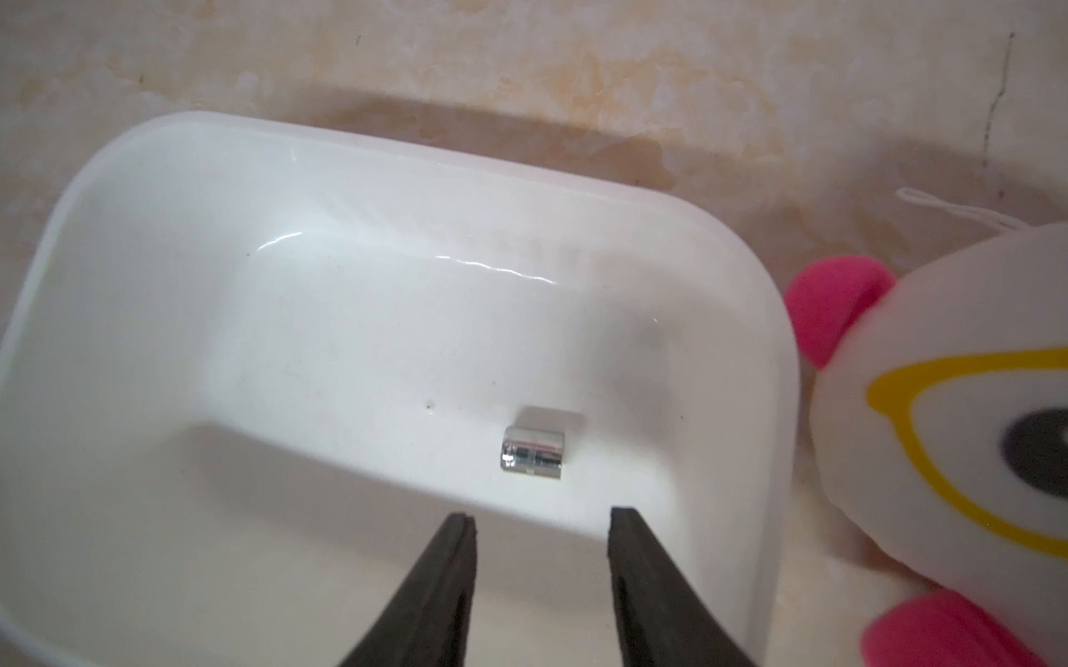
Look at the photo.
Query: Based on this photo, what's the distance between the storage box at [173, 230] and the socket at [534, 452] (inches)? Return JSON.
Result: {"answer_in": 7.0}
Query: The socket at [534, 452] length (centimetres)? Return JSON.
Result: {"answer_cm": 2.6}
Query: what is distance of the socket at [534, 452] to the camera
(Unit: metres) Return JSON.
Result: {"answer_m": 0.157}
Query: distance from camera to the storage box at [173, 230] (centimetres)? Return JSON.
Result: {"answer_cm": 16.0}
